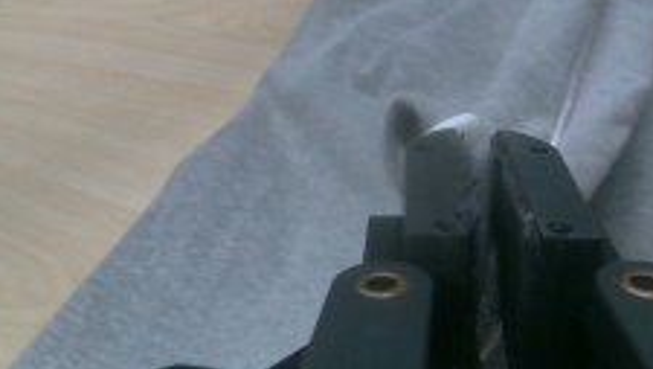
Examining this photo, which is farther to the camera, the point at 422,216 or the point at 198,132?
the point at 198,132

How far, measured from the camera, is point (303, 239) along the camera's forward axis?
234 millimetres

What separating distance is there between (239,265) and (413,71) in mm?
105

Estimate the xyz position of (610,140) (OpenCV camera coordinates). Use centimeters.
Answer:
(9.0, -1.3, 18.9)

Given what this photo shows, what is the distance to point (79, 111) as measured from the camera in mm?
367

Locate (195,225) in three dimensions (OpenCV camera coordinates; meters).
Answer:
(-0.050, 0.015, 0.257)

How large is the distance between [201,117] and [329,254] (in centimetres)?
13.0

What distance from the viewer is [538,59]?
218 mm

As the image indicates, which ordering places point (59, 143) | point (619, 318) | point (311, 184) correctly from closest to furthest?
point (619, 318), point (311, 184), point (59, 143)

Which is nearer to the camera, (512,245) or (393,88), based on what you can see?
(512,245)

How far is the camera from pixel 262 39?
0.359 m

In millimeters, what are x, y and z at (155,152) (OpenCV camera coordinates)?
(-80, -16, 314)

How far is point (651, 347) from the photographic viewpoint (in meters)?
0.059

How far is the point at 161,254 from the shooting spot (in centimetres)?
25.4

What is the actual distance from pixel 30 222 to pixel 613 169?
0.835ft

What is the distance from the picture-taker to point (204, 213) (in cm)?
26.0

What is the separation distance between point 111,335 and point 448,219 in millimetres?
184

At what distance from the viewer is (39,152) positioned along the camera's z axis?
34.9 centimetres

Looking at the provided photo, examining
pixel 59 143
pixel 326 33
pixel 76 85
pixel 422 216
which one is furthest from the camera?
pixel 76 85

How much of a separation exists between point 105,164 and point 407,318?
28.1 cm

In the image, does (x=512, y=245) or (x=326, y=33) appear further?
(x=326, y=33)

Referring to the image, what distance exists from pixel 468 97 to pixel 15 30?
1.233ft

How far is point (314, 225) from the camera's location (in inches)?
9.27
